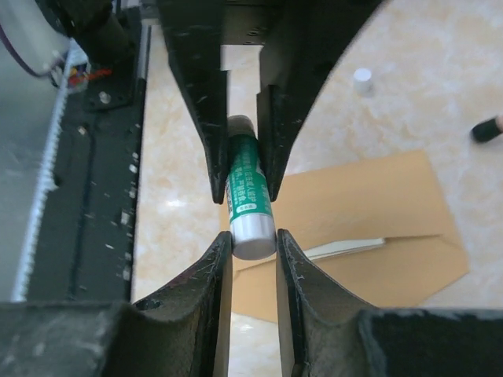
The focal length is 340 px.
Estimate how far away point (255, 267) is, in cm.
32.8
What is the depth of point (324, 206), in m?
0.34
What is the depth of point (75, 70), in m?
0.50
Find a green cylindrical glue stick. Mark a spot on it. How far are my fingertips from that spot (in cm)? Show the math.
Where the fingertips would meet: at (256, 237), depth: about 14.9 cm
Green cylindrical glue stick: at (248, 174), depth: about 15.2 cm
Ahead = object depth - fingertip depth = 15.2 - 14.9 = 0.3 cm
Right of the fingertips: about -0.3 cm
Down from the fingertips: about -2.8 cm
Total distance = sqrt(ahead^2 + right^2 + down^2) = sqrt(0.3^2 + (-0.3)^2 + (-2.8)^2) = 2.8 cm
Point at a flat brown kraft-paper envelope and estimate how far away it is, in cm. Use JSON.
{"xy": [395, 197], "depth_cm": 33.2}
